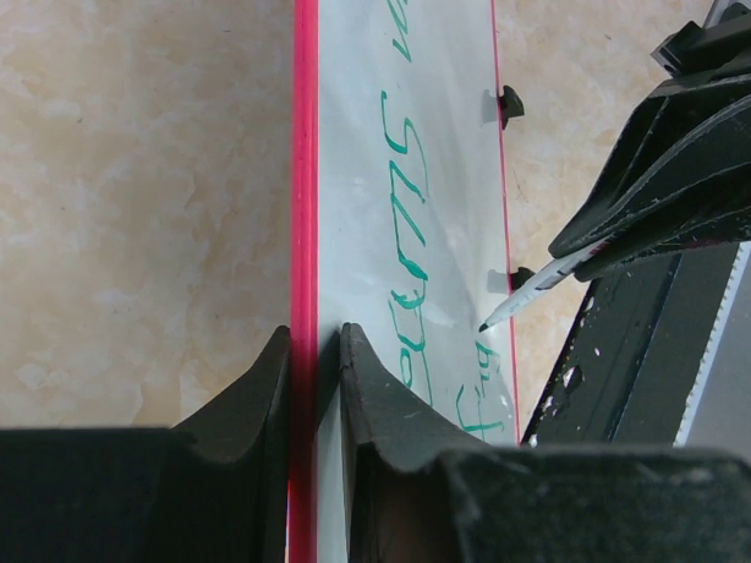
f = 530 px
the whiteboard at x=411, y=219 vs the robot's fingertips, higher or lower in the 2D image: higher
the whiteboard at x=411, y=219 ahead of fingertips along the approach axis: 7.0 cm
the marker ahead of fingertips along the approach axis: 7.8 cm
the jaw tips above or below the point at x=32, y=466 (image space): above
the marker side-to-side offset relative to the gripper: right: 11.4 cm
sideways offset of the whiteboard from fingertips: right: 3.7 cm
